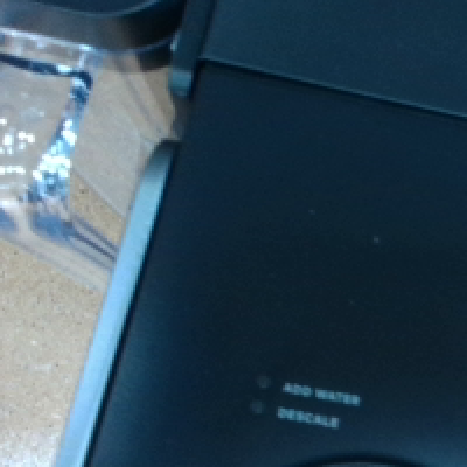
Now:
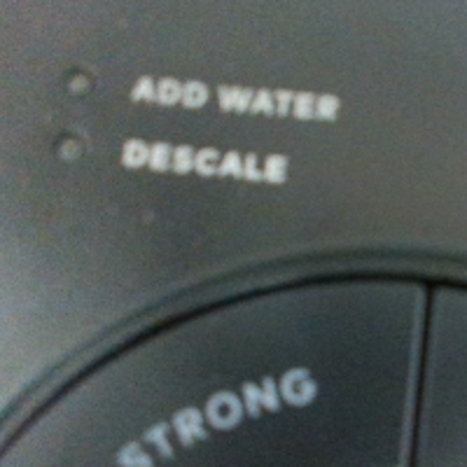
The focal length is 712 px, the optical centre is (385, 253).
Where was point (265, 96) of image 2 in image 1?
[332, 394]
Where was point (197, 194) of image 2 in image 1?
[304, 430]
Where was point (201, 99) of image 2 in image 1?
[309, 393]
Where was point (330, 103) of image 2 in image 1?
[356, 399]
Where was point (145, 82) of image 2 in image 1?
[287, 384]
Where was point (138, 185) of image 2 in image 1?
[282, 425]
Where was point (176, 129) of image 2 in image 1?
[298, 404]
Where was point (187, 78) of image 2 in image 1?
[304, 384]
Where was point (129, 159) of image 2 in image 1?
[279, 415]
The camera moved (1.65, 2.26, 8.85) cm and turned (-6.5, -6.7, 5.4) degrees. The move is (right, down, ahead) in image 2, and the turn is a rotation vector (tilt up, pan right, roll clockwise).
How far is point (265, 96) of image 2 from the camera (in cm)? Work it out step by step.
In image 1: (332, 394)
Lens distortion: small
With the camera's turn undone = (332, 394) rotated by (6.5, 6.7, -5.4) degrees = (425, 312)
Shift in y = 312 − 96 = 216 px
Pixels from centre = 312 − 253 = 59 px
Depth = (focal length × move down − pixels from centre × move ahead) / shift = (712 × 2.26 − 59 × 8.85) / 216 = (1609.12 − 522.15) / 216 = 1086.97 / 216 = 5.0 cm
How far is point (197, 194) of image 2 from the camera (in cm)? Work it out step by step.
In image 1: (304, 430)
Lens distortion: small
With the camera's turn undone = (304, 430) rotated by (6.5, 6.7, -5.4) degrees = (401, 348)
Shift in x = 401 − 197 = 204 px
Pixels from centre = 401 − 385 = 16 px
Depth = (focal length × move right − pixels from centre × move ahead) / shift = (712 × 1.65 − 16 × 8.85) / 204 = (1174.8 − 141.6) / 204 = 1033.2 / 204 = 5.1 cm
